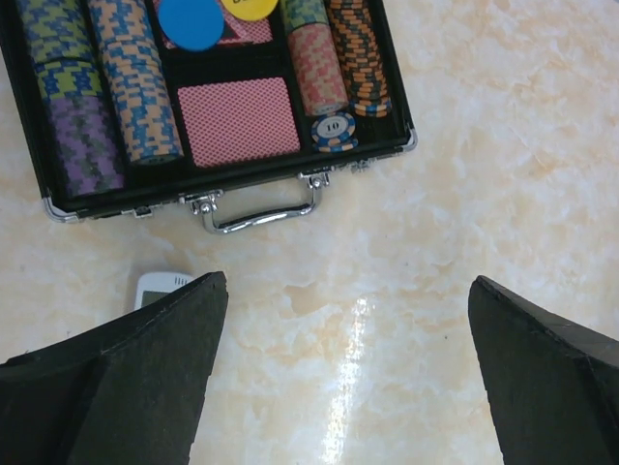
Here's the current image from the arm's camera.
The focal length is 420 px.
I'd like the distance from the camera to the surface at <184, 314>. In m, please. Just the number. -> 0.115
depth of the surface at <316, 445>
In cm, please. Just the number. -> 37.7
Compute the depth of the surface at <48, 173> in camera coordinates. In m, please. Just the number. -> 0.300
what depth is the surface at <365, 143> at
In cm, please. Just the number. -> 36.0
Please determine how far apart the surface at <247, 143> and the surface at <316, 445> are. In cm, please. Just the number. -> 27.2
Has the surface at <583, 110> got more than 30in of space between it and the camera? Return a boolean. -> False
